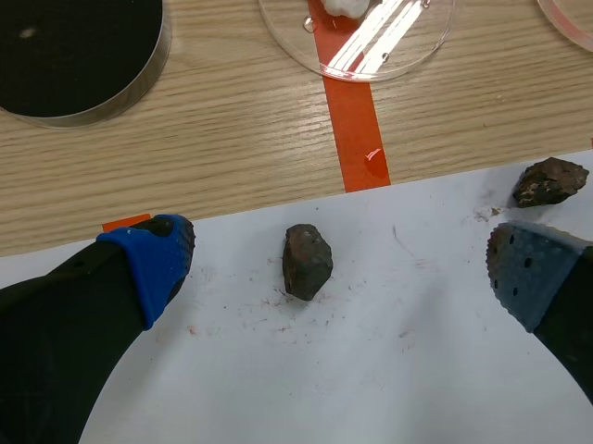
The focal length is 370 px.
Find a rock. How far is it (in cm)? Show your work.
Position in the image: (308, 262)
Edges: (307, 224), (307, 301)
Size in the image = 301 - 224 = 77 px
Physical size ≈ 3.0 cm
Distance = focal length * physical size / size in the image = 370 * 3.0 / 77 = 14.4 cm
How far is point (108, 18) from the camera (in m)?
0.155
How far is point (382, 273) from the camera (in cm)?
15.5
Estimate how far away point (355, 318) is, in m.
0.153
